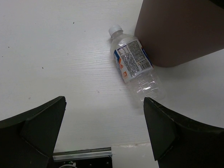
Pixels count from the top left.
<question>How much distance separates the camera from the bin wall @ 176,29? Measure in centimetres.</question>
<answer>Its depth is about 19.0 centimetres.</answer>
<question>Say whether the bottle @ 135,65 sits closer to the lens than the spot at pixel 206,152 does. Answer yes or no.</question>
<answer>No.</answer>
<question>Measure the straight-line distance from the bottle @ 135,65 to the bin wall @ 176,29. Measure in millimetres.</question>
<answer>It comes to 113 millimetres.</answer>
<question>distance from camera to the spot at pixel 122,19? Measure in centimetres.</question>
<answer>The camera is 37.2 centimetres from the spot at pixel 122,19.</answer>
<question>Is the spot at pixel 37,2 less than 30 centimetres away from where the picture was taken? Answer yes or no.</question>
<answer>No.</answer>
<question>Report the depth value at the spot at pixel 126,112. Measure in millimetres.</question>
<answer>Roughly 344 millimetres.</answer>
